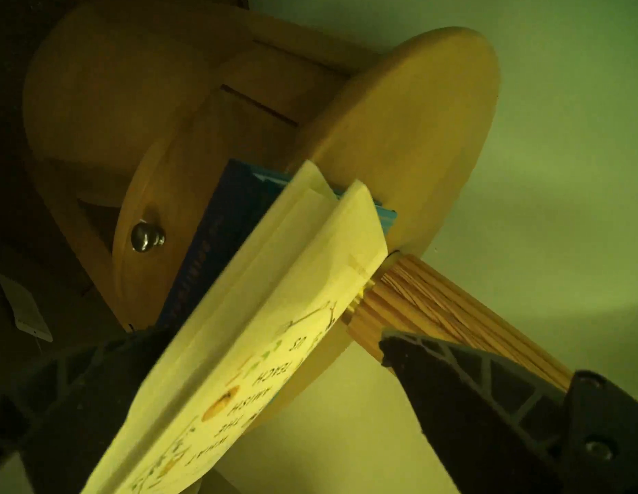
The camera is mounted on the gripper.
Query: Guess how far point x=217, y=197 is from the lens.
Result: 11.1 cm
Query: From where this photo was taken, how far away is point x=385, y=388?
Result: 109.9 cm
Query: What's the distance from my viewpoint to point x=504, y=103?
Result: 49.5 cm
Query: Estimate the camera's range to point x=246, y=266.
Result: 9.2 cm
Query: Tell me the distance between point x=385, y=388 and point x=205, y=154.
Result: 108.5 cm
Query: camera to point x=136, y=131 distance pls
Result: 57.6 cm
